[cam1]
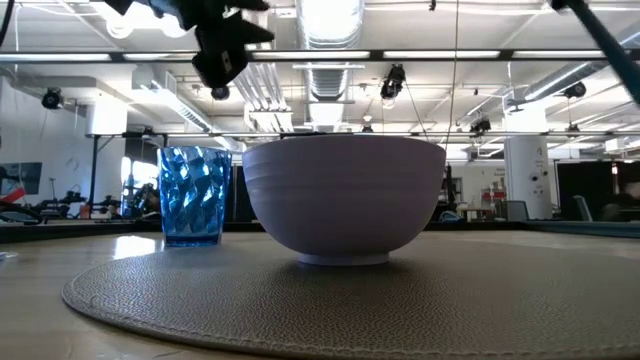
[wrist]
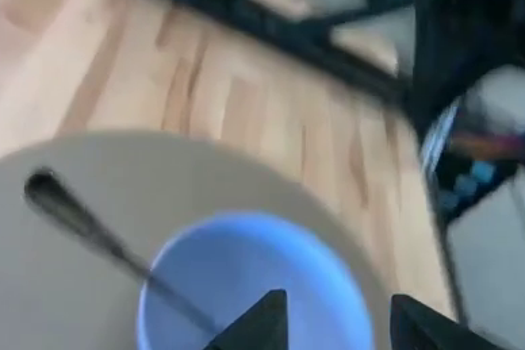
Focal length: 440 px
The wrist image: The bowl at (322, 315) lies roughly 21.7 cm from the fingertips.
